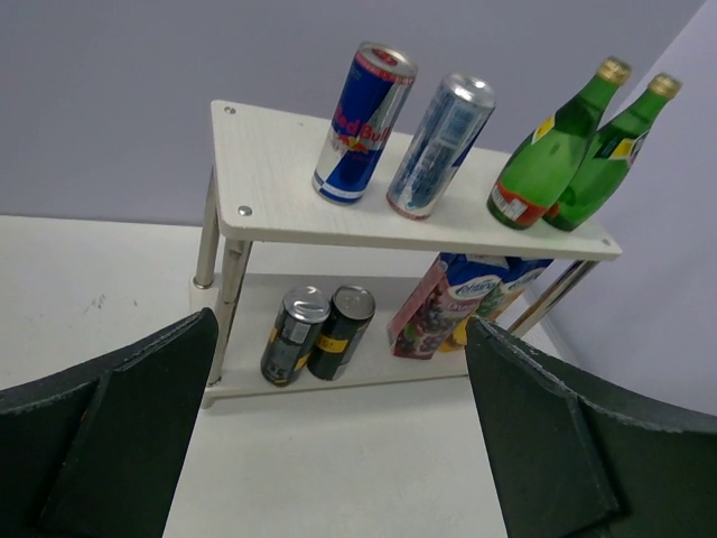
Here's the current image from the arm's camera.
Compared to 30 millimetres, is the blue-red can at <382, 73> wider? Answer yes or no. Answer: yes
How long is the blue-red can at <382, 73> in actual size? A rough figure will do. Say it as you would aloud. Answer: one hundred thirty-nine millimetres
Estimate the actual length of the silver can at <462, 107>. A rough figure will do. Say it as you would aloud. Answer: one hundred forty millimetres
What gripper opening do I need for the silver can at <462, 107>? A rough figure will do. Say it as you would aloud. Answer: fifty millimetres
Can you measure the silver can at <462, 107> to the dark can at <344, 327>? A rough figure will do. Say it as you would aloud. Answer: two hundred eighty millimetres
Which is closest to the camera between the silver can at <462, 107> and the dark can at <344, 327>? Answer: the silver can
